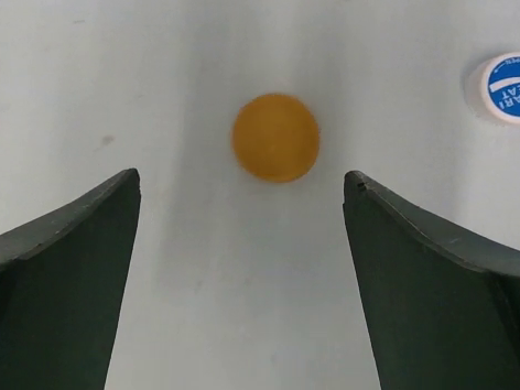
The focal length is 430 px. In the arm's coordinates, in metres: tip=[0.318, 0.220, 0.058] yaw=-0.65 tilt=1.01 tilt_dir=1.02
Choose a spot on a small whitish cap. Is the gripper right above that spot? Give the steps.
Small whitish cap: pixel (511, 90)
Where the gripper would land: (258, 181)
Offset right in the picture: about 0.105 m
Offset up in the picture: about 0.034 m
Picture right, in the arm's axes = (cos(yaw), sin(yaw)) = (cos(-0.65), sin(-0.65)) = (0.796, -0.605)
Picture up, in the arm's axes = (-sin(yaw), cos(yaw)) = (0.605, 0.796)
Move = offset right * picture right + offset up * picture up = 0.105 * (0.796, -0.605) + 0.034 * (0.605, 0.796) = (0.104, -0.036) m
Goal = tip + move = (0.318, 0.220) + (0.104, -0.036) = (0.422, 0.184) m
Distance to move = sqrt(0.104^2 + (-0.036)^2) = 0.110 m
Lined up (within 0.02 m)? 0.110 >= 0.02, so no
